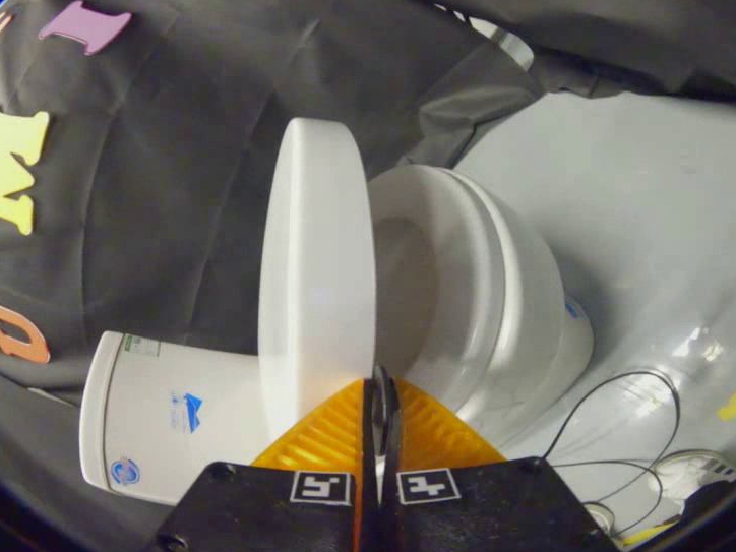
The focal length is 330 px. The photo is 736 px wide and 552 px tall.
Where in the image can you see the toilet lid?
(315, 272)

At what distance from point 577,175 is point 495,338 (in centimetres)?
60.4

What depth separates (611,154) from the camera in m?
0.502

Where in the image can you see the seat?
[447, 278]

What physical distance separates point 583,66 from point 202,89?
3.326ft

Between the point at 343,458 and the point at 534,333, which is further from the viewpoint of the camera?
the point at 534,333

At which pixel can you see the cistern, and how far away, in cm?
(168, 425), 37.6 cm

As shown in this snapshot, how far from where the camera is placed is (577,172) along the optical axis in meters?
0.581

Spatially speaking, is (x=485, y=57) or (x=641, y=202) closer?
(x=641, y=202)

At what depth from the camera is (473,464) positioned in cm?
8.1

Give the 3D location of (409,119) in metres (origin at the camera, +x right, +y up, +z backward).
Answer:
(0.131, 0.579, -0.940)

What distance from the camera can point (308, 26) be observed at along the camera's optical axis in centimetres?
62.7

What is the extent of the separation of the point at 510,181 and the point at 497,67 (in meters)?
0.423

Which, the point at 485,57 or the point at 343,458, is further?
the point at 485,57

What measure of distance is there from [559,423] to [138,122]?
1.243 m

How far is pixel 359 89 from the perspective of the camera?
0.836m

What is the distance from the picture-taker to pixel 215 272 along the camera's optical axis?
3.276 feet

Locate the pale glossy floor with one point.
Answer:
(666, 217)

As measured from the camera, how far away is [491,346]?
20.7cm

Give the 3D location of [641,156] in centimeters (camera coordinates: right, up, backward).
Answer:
(54.7, 26.0, -43.1)

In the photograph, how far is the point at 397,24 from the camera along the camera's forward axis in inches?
24.71
